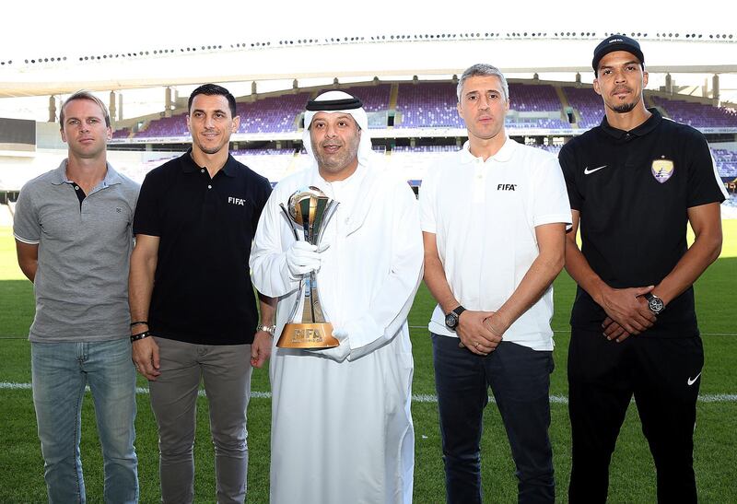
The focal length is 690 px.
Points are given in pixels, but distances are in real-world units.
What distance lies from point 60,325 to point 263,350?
3.19 feet

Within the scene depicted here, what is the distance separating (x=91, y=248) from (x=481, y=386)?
1.97 metres

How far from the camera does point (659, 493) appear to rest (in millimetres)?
3104

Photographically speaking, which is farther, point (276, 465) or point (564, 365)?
point (564, 365)

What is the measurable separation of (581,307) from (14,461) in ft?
12.0

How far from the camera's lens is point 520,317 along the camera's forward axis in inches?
123

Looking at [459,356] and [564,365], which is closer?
[459,356]

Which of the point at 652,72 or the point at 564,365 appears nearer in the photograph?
the point at 564,365

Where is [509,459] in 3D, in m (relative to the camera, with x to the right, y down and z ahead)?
(0.92, 1.35, 4.50)

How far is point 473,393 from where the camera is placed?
10.5ft

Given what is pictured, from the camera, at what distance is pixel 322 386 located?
3045 millimetres

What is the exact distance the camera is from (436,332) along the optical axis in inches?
129

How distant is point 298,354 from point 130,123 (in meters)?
51.4

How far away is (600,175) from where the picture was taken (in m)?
3.19

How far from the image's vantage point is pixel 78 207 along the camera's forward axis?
335 cm

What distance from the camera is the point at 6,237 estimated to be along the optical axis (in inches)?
1020

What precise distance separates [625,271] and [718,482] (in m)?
1.78

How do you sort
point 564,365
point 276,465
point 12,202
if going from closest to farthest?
point 276,465 → point 564,365 → point 12,202

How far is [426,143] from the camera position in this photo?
44.9 m

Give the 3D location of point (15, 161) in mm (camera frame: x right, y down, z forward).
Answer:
(-21356, -5457, 41719)

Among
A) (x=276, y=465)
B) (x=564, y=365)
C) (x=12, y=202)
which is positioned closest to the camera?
(x=276, y=465)

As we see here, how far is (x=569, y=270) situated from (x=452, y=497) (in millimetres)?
1212

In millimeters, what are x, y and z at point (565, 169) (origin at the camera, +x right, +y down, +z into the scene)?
(942, -393, 3307)
